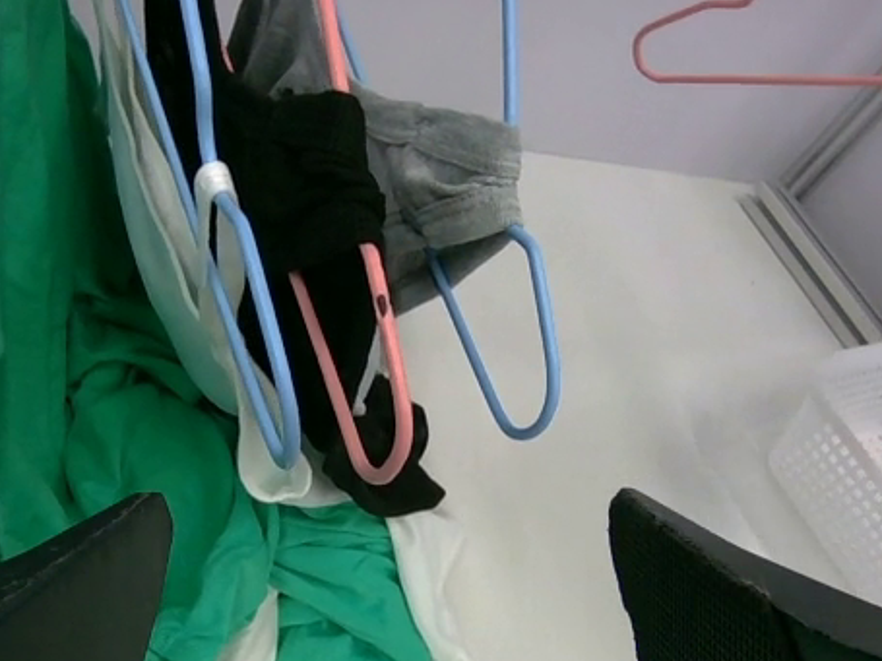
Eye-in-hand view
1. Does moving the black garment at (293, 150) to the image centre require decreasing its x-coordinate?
No
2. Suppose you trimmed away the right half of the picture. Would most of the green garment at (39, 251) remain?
Yes
